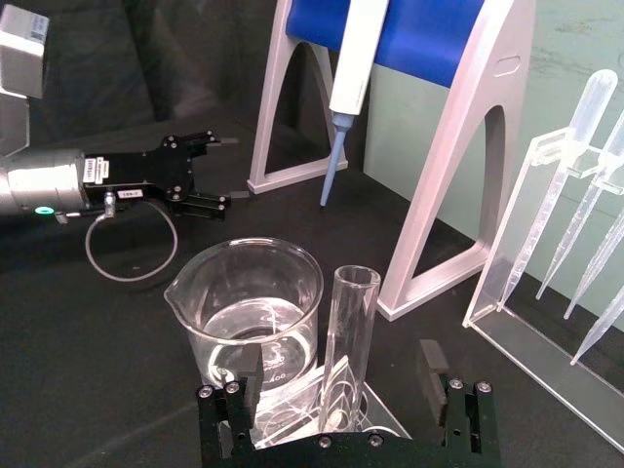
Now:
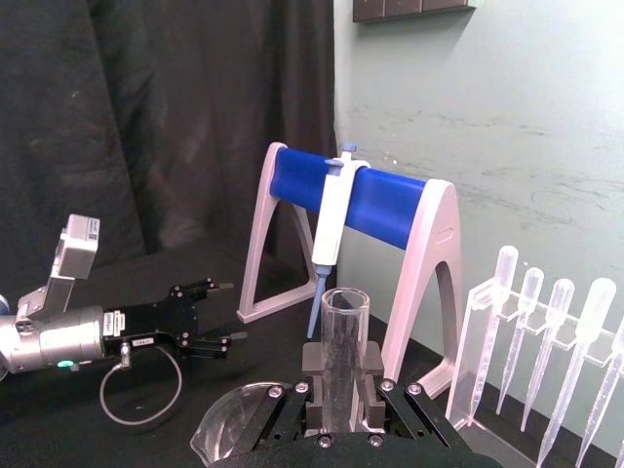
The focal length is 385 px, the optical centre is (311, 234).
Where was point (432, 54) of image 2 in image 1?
out of view
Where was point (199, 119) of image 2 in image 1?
out of view
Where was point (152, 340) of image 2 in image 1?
[141, 193]
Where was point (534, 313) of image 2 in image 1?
[622, 167]
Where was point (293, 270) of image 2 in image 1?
[315, 145]
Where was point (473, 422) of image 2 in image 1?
[503, 309]
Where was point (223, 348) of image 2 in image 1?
[221, 207]
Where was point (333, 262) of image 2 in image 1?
[357, 112]
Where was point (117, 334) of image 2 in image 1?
[99, 182]
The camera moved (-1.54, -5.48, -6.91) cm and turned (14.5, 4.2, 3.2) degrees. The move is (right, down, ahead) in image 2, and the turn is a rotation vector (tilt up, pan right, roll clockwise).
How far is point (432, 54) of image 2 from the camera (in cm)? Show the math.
In image 1: out of view, so can't triangulate
Depth by eye ≈ 73.8 cm
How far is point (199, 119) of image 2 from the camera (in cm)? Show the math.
In image 1: out of view, so can't triangulate
Depth by eye ≈ 81.6 cm
